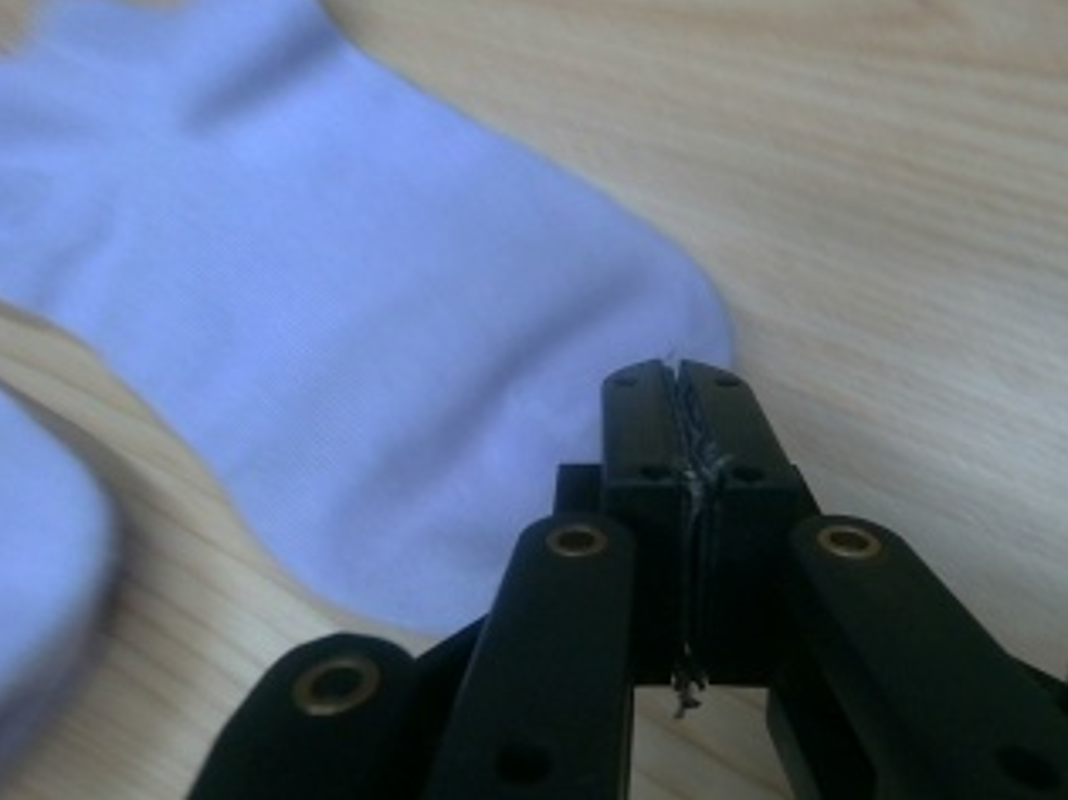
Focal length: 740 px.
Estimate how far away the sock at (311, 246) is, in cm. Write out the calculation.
True size: about 8.2 cm
Edge pixels: (165, 416), (438, 101)
Size in pixels = sqrt((438 - 165)^2 + (416 - 101)^2) = 417 px
Depth = focal length * true size / size in pixels = 740 * 8.2 / 417 = 14.6 cm
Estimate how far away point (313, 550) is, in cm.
12.7
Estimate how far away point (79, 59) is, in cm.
16.8
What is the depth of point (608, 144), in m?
0.143
